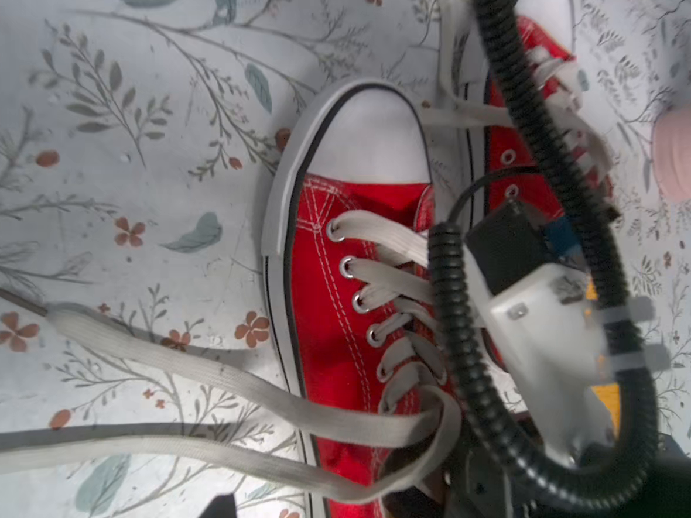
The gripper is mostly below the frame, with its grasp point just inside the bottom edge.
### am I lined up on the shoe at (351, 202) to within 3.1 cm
No.

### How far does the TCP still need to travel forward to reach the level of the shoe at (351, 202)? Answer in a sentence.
The along-axis distance from the fingertips to the shoe at (351, 202) works out to 11.3 cm.

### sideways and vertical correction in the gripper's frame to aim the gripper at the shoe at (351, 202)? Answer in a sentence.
The sideways and vertical offset from the gripper's axis to the shoe at (351, 202) is 0.7 cm to the right and 4.2 cm up.

